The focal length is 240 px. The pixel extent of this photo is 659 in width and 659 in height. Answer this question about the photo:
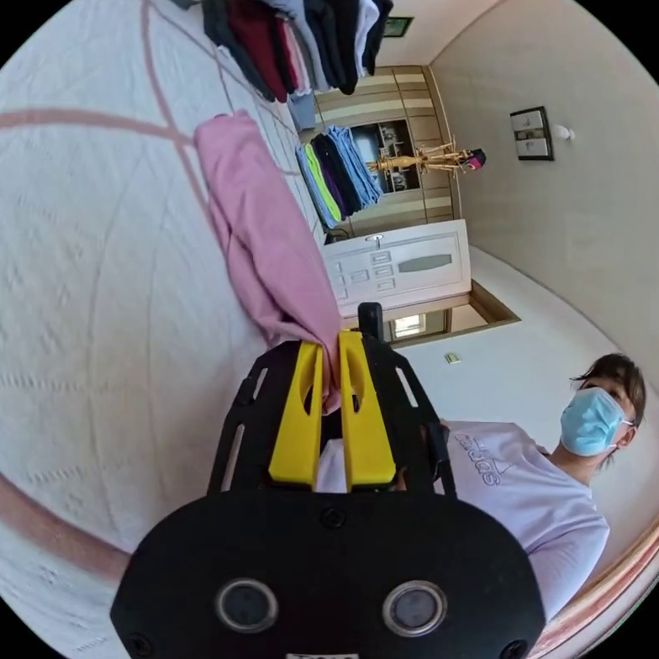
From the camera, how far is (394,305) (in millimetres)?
3037

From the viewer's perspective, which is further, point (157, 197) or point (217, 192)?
point (217, 192)

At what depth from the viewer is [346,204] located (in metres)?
1.024

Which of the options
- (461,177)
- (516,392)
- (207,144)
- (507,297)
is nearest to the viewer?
(207,144)

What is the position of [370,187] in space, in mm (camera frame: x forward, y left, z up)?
(996, -197, 678)

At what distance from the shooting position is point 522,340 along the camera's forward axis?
5.813ft

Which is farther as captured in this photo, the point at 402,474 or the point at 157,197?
the point at 157,197

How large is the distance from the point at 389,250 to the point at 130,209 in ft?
9.411

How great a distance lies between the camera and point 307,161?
2.889ft

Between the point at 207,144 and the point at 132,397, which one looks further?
the point at 207,144

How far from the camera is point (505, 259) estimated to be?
286.5 centimetres

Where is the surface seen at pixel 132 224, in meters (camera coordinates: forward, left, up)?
(0.090, 0.104, 0.057)

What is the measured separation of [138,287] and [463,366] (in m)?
2.139

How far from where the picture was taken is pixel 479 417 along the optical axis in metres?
1.388

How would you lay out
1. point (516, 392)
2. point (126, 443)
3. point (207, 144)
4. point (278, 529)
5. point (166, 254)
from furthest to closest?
1. point (516, 392)
2. point (207, 144)
3. point (166, 254)
4. point (126, 443)
5. point (278, 529)

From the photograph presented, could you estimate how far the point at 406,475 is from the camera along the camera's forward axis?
0.197ft

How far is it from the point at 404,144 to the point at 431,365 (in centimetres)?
380.9

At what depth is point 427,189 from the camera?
3.545 m

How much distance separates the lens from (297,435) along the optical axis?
72 mm

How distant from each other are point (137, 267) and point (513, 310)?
2.950m

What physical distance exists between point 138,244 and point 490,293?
313.0cm

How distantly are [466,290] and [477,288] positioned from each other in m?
0.175

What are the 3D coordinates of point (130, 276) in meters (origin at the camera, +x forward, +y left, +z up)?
(0.088, 0.097, 0.027)
